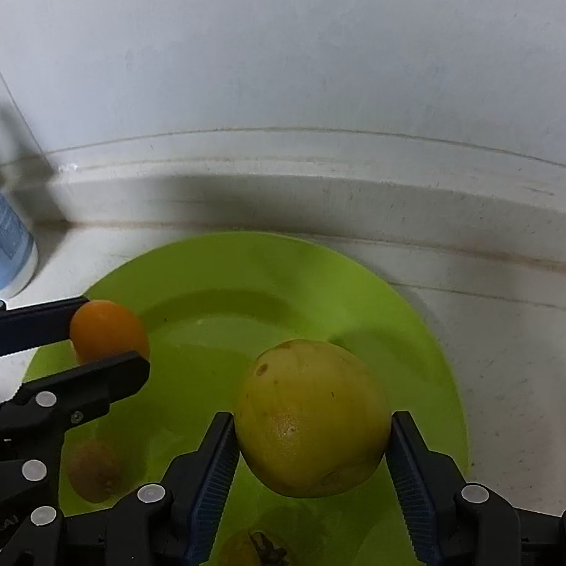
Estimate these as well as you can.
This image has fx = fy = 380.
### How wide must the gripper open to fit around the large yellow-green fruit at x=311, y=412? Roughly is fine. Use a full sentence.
The large yellow-green fruit at x=311, y=412 is roughly 2 inches across.

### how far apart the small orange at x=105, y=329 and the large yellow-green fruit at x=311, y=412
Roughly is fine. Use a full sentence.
In the real scene, the small orange at x=105, y=329 and the large yellow-green fruit at x=311, y=412 are separated by 4 inches, point to point.

